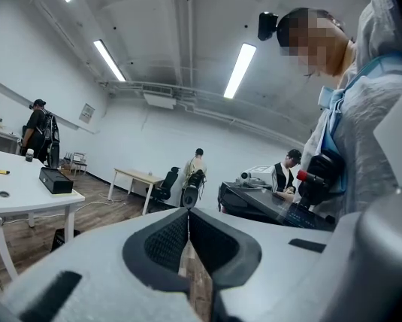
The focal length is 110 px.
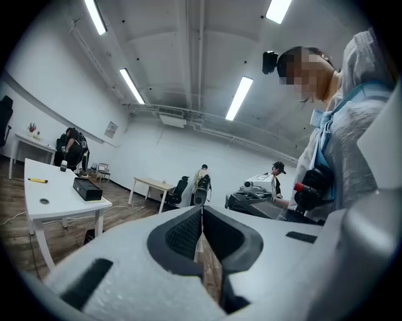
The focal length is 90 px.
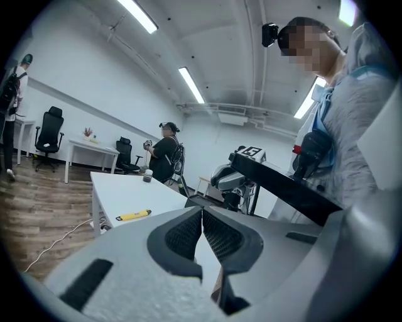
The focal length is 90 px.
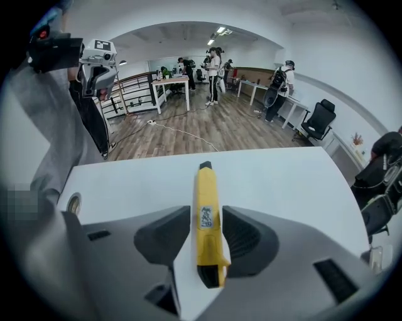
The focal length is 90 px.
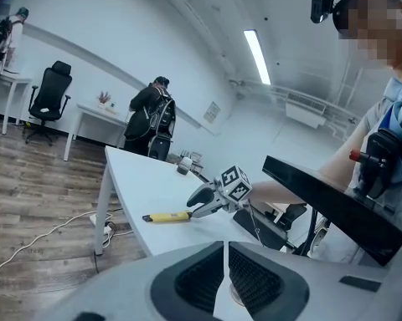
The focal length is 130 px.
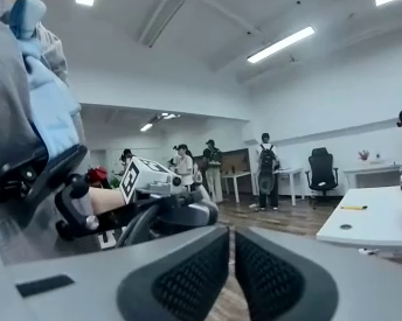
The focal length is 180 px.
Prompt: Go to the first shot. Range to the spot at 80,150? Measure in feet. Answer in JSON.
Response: {"result_ft": 8.2}

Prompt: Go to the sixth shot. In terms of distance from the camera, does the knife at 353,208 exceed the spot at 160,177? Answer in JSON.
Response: {"result": true}

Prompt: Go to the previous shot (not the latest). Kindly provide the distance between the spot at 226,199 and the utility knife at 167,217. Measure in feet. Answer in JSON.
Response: {"result_ft": 0.6}

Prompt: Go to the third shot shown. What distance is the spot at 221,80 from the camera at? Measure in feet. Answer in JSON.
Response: {"result_ft": 7.1}

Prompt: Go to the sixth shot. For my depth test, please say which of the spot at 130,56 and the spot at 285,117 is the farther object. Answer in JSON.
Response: {"result": "spot at 285,117"}

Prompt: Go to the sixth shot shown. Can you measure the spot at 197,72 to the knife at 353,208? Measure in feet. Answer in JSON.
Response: {"result_ft": 11.6}

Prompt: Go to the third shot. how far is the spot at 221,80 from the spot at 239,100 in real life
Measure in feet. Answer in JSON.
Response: {"result_ft": 3.0}

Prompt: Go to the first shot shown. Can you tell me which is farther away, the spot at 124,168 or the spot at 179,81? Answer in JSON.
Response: {"result": "spot at 124,168"}

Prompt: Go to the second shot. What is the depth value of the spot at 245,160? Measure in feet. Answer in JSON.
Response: {"result_ft": 11.1}

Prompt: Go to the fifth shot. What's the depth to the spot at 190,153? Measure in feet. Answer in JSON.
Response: {"result_ft": 12.8}

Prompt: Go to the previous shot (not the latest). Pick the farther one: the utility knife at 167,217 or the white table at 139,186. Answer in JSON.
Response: {"result": "white table"}

